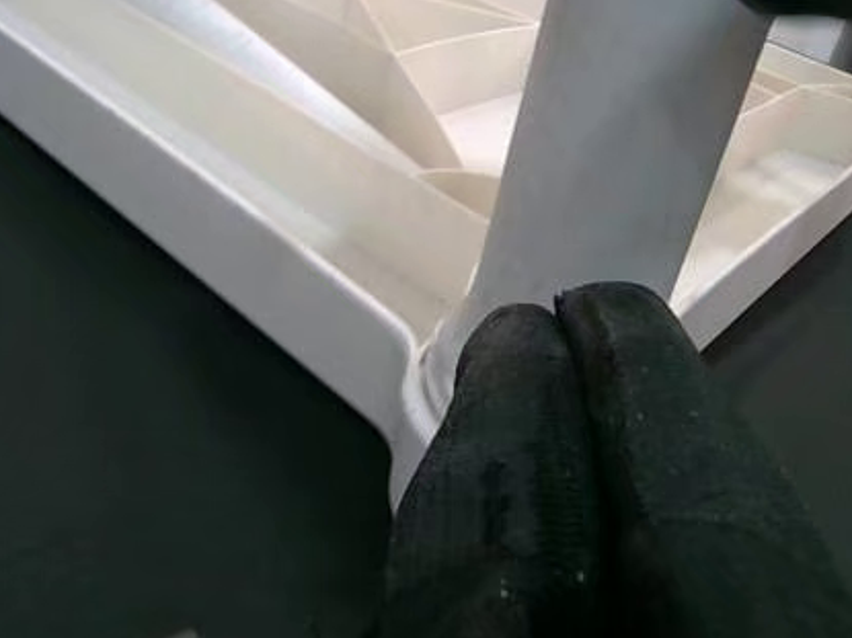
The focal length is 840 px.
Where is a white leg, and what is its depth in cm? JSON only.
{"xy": [649, 50], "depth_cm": 11.8}
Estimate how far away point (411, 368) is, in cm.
16.6
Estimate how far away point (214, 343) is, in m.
0.214
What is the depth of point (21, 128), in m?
0.259
